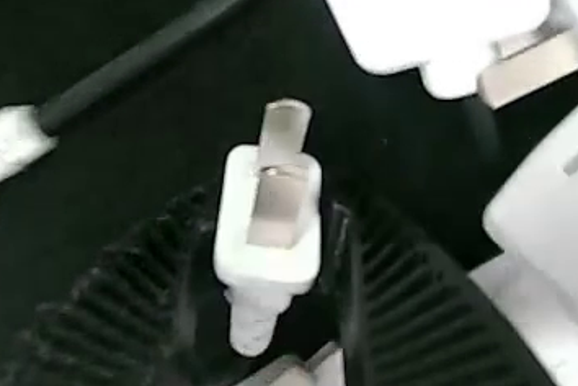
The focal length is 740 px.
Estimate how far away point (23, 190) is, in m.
0.140
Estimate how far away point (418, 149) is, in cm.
13.1
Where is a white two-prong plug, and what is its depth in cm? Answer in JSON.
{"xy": [268, 226], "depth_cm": 11.5}
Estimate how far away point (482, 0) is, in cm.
9.8
